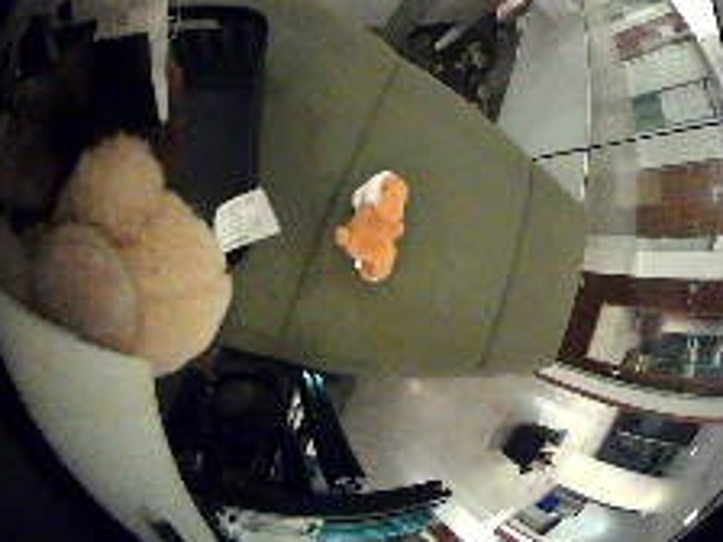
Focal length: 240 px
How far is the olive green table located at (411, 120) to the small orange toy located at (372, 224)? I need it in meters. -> 0.277
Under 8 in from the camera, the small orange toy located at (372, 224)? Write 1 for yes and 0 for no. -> 0
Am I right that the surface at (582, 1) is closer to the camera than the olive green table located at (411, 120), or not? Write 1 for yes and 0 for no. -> 0
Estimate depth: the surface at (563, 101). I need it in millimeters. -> 1871
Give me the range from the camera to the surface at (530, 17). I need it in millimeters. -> 2363
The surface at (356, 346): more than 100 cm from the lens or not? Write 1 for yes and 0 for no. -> 0
